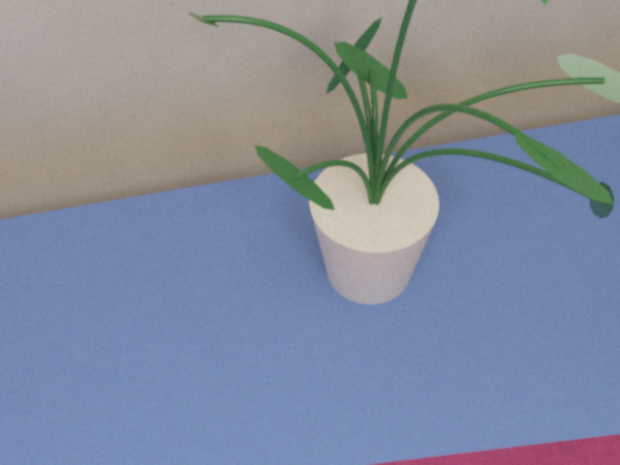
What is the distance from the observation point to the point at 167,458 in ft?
2.188

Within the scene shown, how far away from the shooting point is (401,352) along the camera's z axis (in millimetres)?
715

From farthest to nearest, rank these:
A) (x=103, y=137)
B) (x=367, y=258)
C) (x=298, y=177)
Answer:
1. (x=103, y=137)
2. (x=367, y=258)
3. (x=298, y=177)

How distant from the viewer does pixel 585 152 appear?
829 mm

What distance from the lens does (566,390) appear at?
27.44 inches

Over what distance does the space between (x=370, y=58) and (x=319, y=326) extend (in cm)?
18.7

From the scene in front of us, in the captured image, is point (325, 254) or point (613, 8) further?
point (613, 8)

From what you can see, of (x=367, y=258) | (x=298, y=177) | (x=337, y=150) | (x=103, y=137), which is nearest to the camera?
(x=298, y=177)

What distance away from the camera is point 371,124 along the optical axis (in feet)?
2.192

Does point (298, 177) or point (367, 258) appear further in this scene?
point (367, 258)

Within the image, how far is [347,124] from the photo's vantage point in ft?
2.908

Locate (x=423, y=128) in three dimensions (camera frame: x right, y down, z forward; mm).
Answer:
(69, -63, 640)

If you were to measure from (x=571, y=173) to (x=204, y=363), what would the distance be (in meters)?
0.307

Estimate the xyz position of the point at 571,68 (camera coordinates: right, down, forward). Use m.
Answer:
(0.151, -0.095, 0.611)

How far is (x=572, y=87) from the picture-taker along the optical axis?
914 mm

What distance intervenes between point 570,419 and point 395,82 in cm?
24.5

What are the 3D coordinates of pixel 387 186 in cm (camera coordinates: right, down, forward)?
(4.9, -2.9, 67.6)

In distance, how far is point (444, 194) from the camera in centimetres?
80.2

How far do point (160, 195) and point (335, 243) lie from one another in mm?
182

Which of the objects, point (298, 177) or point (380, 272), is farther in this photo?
point (380, 272)

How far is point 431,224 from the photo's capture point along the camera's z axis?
0.686 metres

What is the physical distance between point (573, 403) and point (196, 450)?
0.809ft

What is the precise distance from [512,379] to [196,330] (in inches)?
8.52
